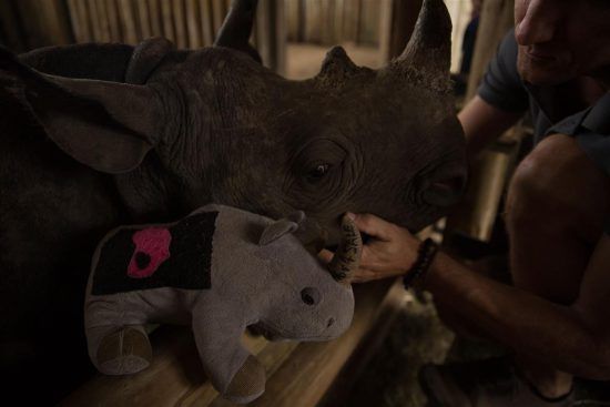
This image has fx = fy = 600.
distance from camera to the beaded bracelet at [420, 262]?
27.7 in.
